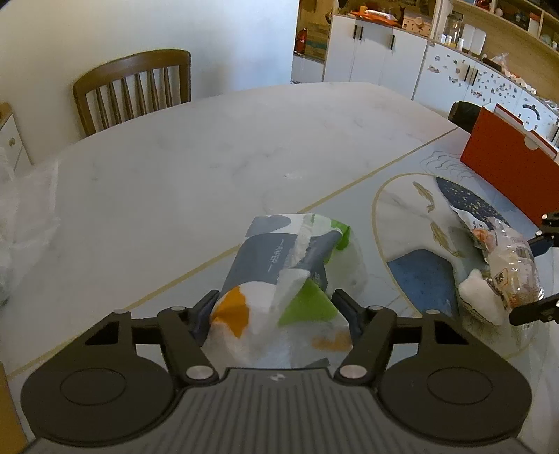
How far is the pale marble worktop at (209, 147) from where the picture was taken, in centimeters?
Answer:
Approx. 28.8 cm.
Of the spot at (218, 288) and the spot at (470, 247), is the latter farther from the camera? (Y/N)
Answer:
Y.
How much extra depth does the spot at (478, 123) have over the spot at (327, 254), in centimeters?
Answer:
Approx. 16.5 cm.
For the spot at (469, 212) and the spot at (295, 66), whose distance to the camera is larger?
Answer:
The spot at (295, 66).
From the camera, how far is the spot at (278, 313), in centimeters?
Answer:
Approx. 10.7 cm.
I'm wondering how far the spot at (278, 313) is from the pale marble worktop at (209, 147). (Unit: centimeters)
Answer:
Approx. 23.9 cm.
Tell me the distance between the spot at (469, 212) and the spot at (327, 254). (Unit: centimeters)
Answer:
Approx. 25.2 cm.
